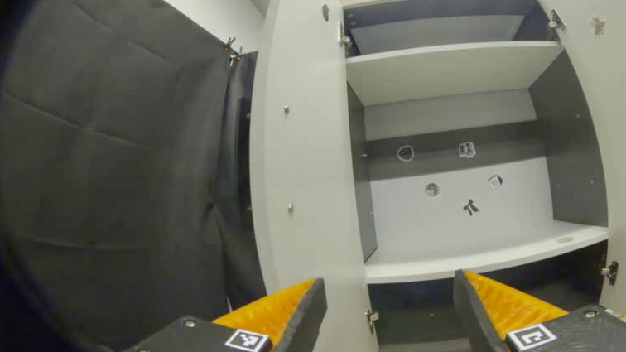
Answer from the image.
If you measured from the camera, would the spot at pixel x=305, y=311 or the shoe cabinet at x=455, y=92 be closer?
The spot at pixel x=305, y=311 is closest.
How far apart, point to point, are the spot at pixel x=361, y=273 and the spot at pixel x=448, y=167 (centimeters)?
Approximately 40 cm.
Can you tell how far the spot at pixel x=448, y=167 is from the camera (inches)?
Somewhere near 24 in.
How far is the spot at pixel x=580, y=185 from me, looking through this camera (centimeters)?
The depth is 34 cm.
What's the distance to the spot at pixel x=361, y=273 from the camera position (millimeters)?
Depth: 416 mm.
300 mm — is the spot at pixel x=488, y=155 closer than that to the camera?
no
